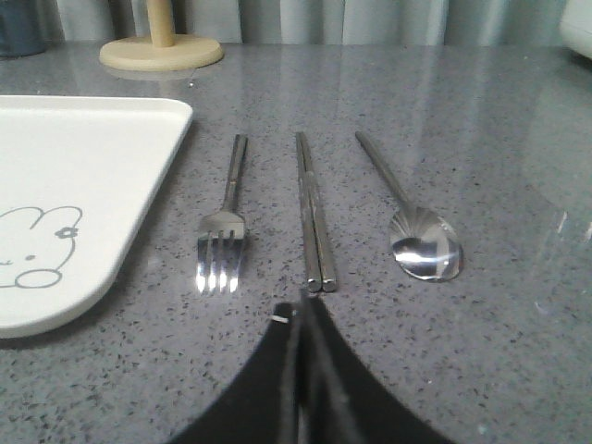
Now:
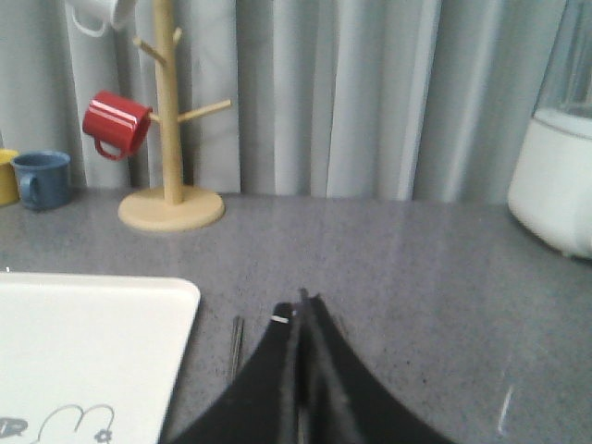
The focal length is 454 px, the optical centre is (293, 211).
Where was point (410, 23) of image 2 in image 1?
out of view
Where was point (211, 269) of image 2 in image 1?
[207, 99]
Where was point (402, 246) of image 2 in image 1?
[437, 78]
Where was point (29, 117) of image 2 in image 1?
out of view
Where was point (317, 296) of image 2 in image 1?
[336, 119]
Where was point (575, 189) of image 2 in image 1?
out of view
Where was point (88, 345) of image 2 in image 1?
[55, 157]
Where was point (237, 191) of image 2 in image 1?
[238, 41]
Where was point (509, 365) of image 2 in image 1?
[581, 170]
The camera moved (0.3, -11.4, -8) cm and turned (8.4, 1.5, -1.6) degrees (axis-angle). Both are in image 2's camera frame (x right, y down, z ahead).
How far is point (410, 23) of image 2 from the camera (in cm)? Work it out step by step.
Match in image 1: out of view, so can't triangulate
Depth ≈ 65.9 cm
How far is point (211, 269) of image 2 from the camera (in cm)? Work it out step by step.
Match in image 1: (207, 99)
Lens distortion: small
Without the rotation = (207, 99) rotated by (-8.4, -1.5, 1.6) degrees = (199, 165)
Disparity in y = 165 - 269 = -104 px
Pixels from centre = 165 - 211 = -46 px
Depth = (focal length × move down - pixels from centre × move ahead) / disparity = (454 × (-11.4) - (-46) × (-8)) / (-104) = (-5175.6 - 368) / (-104) = -5543.6 / (-104) = 53.3 cm
